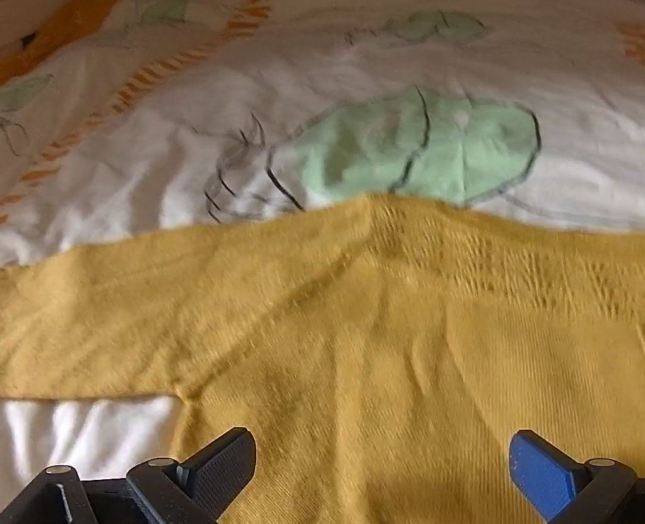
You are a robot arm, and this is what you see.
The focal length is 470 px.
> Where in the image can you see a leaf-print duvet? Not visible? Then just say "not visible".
<578, 98>
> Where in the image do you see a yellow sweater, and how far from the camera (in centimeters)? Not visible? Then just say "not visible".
<452, 362>, 19.5 cm
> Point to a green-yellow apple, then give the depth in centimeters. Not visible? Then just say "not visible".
not visible
